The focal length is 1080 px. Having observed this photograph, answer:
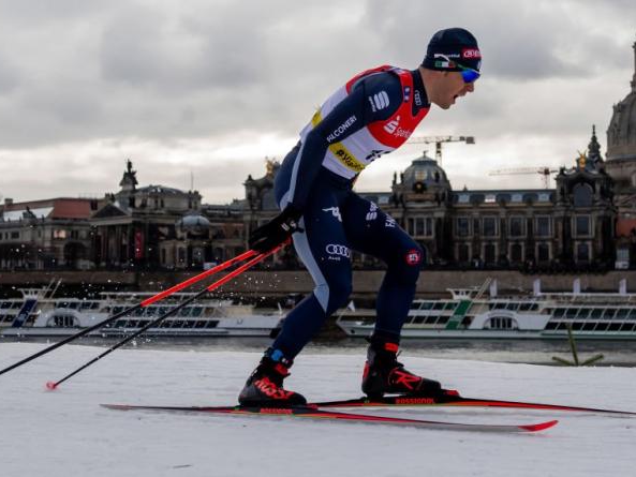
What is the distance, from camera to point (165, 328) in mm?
49089

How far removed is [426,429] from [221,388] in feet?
6.52

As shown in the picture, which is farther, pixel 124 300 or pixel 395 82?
pixel 124 300

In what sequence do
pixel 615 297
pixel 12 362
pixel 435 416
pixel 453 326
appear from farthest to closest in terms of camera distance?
pixel 615 297 > pixel 453 326 > pixel 12 362 > pixel 435 416

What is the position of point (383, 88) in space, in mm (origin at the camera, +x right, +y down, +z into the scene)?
(337, -774, 5552)

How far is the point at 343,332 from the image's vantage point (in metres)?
52.4

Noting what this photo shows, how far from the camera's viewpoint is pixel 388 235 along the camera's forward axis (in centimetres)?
588

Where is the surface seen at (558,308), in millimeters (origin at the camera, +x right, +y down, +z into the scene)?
(11184, 3246, 49930)

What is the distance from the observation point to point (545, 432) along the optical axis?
4785mm

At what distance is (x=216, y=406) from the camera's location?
5.60 metres

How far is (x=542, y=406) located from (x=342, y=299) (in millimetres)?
1143

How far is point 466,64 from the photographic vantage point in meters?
5.85

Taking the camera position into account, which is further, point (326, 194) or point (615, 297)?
point (615, 297)

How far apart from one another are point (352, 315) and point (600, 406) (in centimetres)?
5137

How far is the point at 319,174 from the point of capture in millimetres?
5658

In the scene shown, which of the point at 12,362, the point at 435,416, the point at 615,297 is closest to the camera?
the point at 435,416

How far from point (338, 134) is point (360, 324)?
44.9 meters

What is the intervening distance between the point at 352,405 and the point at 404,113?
5.12 feet

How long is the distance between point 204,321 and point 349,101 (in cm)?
4537

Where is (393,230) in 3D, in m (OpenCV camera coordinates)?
(0.41, -0.04, 5.88)

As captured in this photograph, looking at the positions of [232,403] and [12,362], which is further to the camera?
[12,362]

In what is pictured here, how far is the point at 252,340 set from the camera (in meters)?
47.5

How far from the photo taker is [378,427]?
16.2ft
